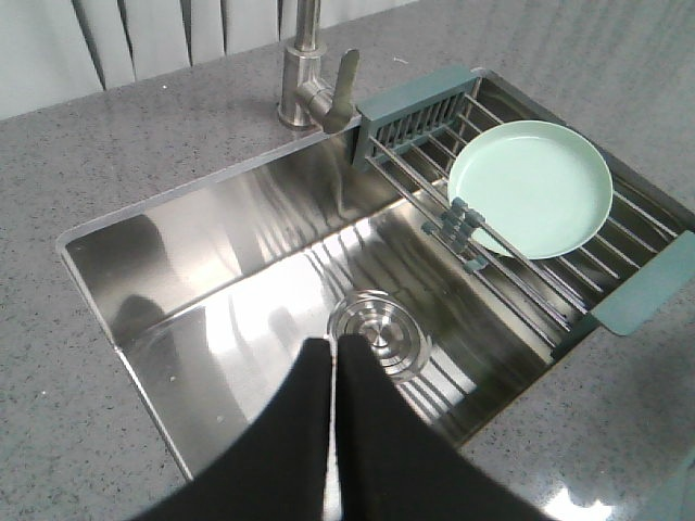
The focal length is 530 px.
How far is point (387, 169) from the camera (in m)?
0.74
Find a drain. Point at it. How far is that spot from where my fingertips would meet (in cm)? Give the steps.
Where the fingertips would meet: pixel (333, 370), depth: about 12.0 cm
Drain: pixel (377, 334), depth: about 70.0 cm
Forward = object depth - fingertip depth = 70.0 - 12.0 = 58.0 cm
Right of the fingertips: about 5.8 cm
Down from the fingertips: about 9.9 cm
Total distance = sqrt(forward^2 + right^2 + down^2) = sqrt(58.0^2 + 5.8^2 + 9.9^2) = 59.1 cm
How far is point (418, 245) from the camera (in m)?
0.78
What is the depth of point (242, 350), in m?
0.66
